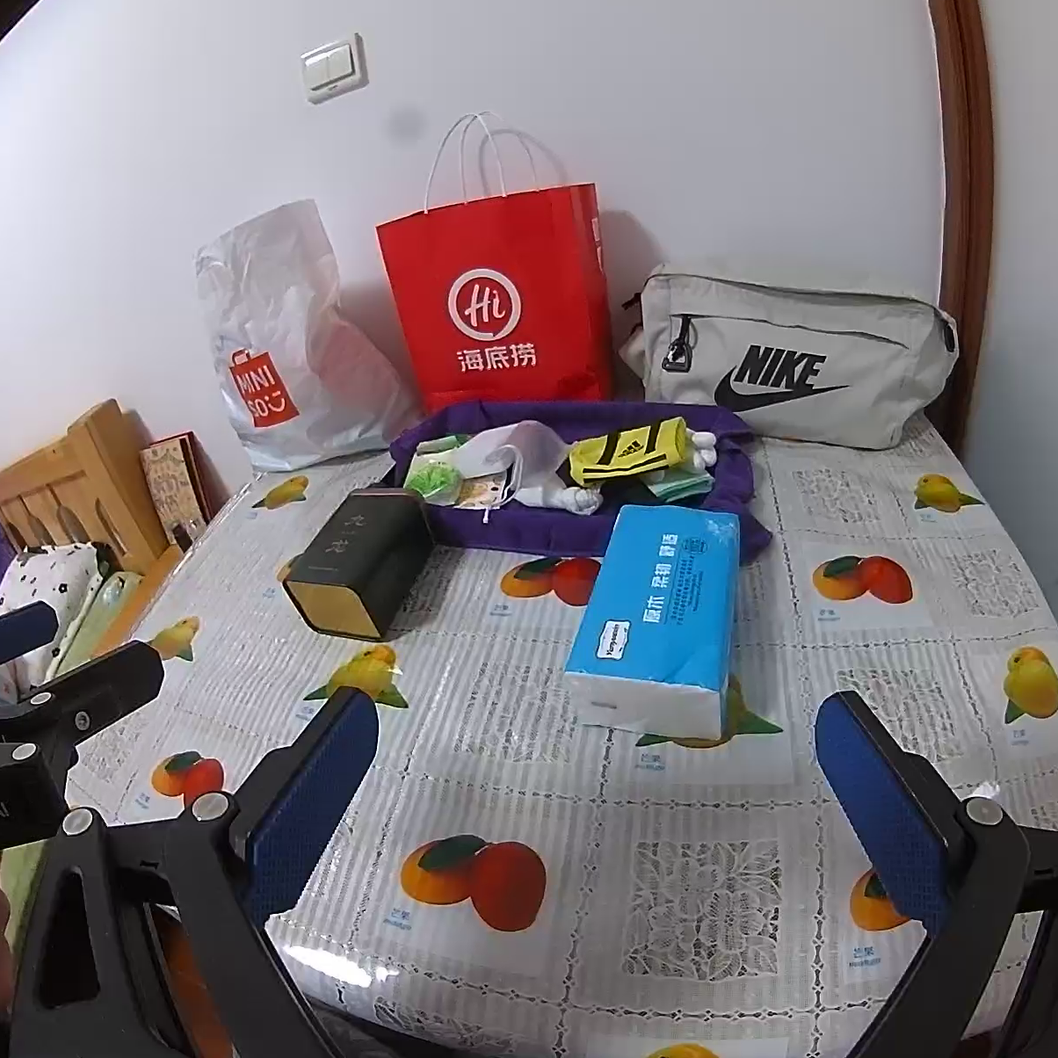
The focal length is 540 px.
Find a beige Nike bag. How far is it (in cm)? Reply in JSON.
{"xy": [807, 357], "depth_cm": 50.6}
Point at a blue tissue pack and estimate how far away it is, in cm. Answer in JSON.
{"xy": [647, 666], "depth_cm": 28.7}
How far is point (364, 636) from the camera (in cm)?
39.9
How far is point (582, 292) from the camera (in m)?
0.530
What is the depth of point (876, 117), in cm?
45.9
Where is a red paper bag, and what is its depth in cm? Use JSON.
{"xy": [496, 281], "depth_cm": 52.7}
